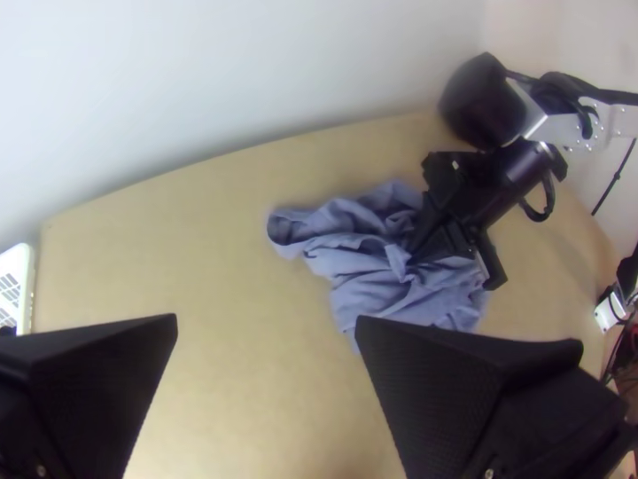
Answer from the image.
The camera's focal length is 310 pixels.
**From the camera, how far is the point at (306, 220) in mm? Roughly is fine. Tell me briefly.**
420 mm, roughly.

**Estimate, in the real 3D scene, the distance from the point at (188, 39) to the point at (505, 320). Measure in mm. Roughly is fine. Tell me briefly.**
Best guess: 791 mm.

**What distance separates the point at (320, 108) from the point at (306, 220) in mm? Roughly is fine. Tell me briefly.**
About 532 mm apart.

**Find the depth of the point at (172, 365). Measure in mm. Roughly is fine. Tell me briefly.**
About 314 mm from the camera.

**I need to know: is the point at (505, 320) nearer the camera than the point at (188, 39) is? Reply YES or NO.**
YES.

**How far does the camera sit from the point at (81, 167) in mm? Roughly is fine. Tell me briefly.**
I'd estimate 579 mm.

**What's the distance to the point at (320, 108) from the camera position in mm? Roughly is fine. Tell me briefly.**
I'd say 822 mm.

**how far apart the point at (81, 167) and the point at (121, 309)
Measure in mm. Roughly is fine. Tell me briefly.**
It comes to 484 mm.

